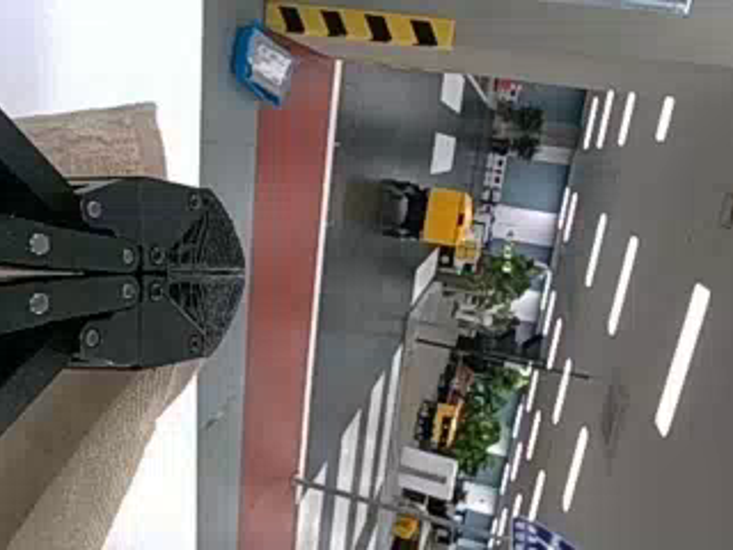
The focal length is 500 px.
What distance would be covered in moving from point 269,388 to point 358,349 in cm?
186.0

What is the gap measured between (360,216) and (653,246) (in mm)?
3210

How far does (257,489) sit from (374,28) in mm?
2560

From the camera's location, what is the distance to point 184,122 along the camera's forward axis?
1.775ft

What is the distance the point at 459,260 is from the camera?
8734mm

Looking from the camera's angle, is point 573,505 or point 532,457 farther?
point 532,457

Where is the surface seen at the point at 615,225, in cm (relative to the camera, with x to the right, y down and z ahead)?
(365.2, -72.3, 696.9)

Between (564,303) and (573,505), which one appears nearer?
(573,505)

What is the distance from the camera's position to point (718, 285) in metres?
3.306

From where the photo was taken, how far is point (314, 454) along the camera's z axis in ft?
12.995

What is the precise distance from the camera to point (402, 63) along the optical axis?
255.2cm

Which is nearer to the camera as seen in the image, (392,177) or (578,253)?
(392,177)

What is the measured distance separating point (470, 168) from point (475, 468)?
6.381 metres

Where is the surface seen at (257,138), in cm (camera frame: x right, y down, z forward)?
(-47.5, -60.4, 224.2)

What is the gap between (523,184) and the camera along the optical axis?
47.068 ft

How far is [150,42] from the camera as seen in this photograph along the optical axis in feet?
1.571

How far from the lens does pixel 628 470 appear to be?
4463 mm

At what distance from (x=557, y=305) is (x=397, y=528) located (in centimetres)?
592.6

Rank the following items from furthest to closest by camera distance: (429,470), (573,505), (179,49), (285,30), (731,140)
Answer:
(429,470), (573,505), (731,140), (285,30), (179,49)

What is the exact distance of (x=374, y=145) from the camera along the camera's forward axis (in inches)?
156.64

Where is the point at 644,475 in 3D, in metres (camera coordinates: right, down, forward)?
(2.381, 1.720, 4.026)

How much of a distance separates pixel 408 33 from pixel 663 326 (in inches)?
146.07

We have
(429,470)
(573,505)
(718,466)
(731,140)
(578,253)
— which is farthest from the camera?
(578,253)
